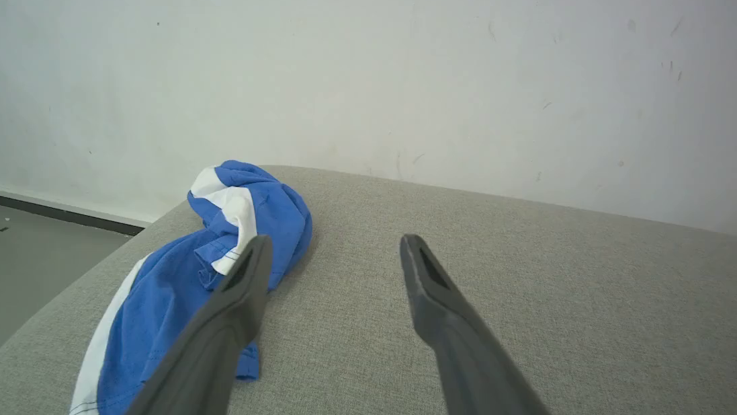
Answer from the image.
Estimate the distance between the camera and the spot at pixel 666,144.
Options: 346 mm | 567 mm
567 mm
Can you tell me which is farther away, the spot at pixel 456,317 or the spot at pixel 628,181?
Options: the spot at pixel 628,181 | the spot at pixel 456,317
the spot at pixel 628,181
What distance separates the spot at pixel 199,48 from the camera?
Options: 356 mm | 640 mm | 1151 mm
640 mm
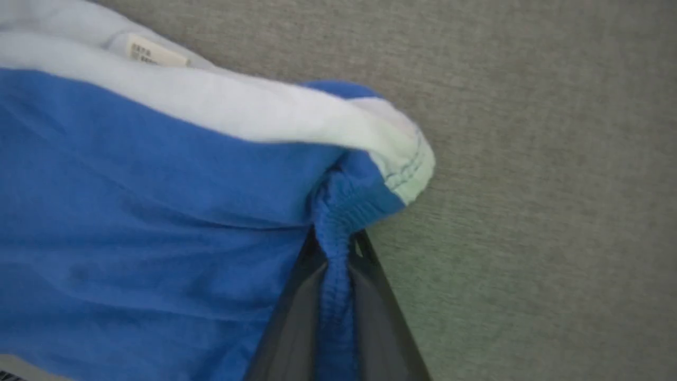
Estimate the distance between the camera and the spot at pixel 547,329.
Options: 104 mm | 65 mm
104 mm
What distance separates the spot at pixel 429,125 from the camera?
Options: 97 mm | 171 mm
97 mm
